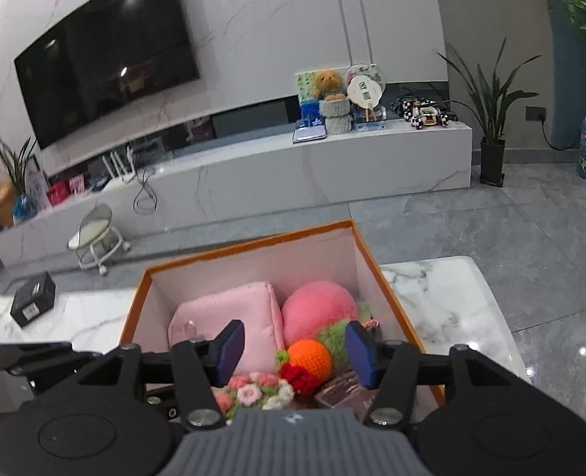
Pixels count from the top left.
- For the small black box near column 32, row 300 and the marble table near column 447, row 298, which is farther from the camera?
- The small black box is the more distant one.
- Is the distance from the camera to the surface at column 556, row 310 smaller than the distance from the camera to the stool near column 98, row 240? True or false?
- True.
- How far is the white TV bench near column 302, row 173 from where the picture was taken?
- That's 4.5 feet.
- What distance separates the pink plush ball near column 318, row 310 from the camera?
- The pink plush ball near column 318, row 310 sits about 0.9 feet away.
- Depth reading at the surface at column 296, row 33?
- I'd say 4.1 feet.
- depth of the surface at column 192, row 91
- The surface at column 192, row 91 sits about 4.7 feet away.
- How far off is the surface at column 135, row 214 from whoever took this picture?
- I'd estimate 5.0 feet.
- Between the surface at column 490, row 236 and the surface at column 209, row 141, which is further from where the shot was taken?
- The surface at column 209, row 141 is further away.
